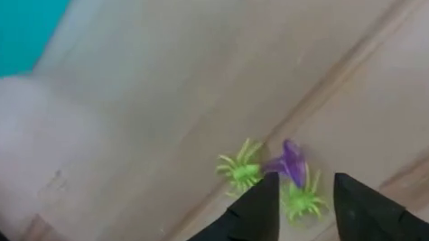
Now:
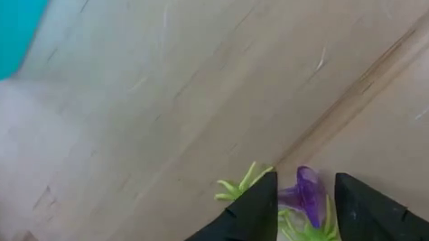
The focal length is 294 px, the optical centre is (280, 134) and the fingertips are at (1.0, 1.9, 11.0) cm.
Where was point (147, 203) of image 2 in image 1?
[154, 181]
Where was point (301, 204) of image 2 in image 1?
[286, 170]
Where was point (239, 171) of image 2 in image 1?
[235, 146]
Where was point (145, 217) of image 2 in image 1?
[152, 194]
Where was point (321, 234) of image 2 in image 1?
[303, 193]
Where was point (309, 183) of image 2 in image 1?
[293, 154]
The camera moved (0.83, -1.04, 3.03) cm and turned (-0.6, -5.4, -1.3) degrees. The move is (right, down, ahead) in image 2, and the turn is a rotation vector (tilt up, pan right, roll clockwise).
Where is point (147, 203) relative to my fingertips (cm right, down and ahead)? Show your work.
Match in image 1: (154, 181)
Lens distortion: small
With the camera's turn undone = (154, 181) rotated by (0.6, 5.4, 1.3) degrees = (185, 174)
Disparity in x = 185 - 147 = 38 px
Pixels from centre = 185 - 280 = -95 px
Depth = (focal length * move right - pixels from centre * move ahead) / disparity = (294 * 0.83 - (-95) * 3.03) / 38 = (244.02 - (-287.85)) / 38 = 531.87 / 38 = 14.0 cm
Right of the camera = (x - centre x) * depth / focal length = (147 - 280) * 14.0 / 294 = -6.3 cm
Down from the camera = (y - centre y) * depth / focal length = (203 - 134) * 14.0 / 294 = 3.3 cm
From the fingertips = (right, down, depth) - fingertips = (-6.3, 3.3, 14.0) - (1.0, 1.9, 11.0) = (-7.3, 1.4, 3.0) cm
Would closing now pinch that exact spot? no
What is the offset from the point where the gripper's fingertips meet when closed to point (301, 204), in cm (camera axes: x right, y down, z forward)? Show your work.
Match in image 1: (286, 170)
Lens distortion: small
With the camera's turn undone = (286, 170) rotated by (0.6, 5.4, 1.3) degrees = (313, 168)
Disparity in y = 168 - 204 = -36 px
Pixels from centre = 168 - 134 = 34 px
Depth = (focal length * move down - pixels from centre * move ahead) / disparity = (294 * (-1.04) - 34 * 3.03) / (-36) = (-305.76 - 103.02) / (-36) = -408.78 / (-36) = 11.4 cm
Right of the camera = (x - centre x) * depth / focal length = (301 - 280) * 11.4 / 294 = 0.8 cm
Down from the camera = (y - centre y) * depth / focal length = (204 - 134) * 11.4 / 294 = 2.7 cm
From the fingertips = (right, down, depth) - fingertips = (0.8, 2.7, 11.4) - (1.0, 1.9, 11.0) = (-0.2, 0.8, 0.4) cm
Would closing now pinch that exact spot? yes
